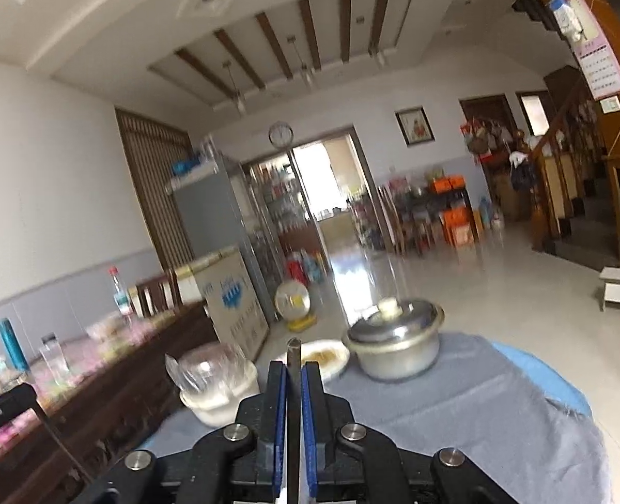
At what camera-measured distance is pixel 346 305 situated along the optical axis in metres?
3.109

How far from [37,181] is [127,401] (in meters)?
1.722

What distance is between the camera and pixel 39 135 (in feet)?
4.782

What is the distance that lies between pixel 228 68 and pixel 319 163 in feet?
7.353

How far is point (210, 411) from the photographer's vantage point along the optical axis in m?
0.565

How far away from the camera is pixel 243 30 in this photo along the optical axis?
2.430 m

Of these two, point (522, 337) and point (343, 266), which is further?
point (343, 266)

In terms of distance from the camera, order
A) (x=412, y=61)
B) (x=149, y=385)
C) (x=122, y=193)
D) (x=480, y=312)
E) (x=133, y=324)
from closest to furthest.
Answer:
1. (x=149, y=385)
2. (x=133, y=324)
3. (x=480, y=312)
4. (x=122, y=193)
5. (x=412, y=61)

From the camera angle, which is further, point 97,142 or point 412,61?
point 412,61

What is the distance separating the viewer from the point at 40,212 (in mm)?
1408

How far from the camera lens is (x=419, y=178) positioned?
4586 mm

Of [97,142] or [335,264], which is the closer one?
[97,142]

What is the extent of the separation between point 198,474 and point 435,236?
15.599 ft

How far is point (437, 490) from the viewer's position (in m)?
0.058

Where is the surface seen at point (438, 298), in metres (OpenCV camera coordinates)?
(1.084, 0.368, 2.490)

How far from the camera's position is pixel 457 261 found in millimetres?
3286

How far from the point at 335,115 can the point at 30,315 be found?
462.1 cm

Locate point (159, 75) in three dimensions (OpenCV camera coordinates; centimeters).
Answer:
(-141.9, -177.6, 251.2)

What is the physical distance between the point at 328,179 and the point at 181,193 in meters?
2.559

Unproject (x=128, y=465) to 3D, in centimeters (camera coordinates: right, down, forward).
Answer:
(-4.4, 5.1, 5.4)

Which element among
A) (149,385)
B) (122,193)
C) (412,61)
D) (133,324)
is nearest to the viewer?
(149,385)

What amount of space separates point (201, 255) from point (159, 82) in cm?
190.4

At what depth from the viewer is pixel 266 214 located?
4.434 m
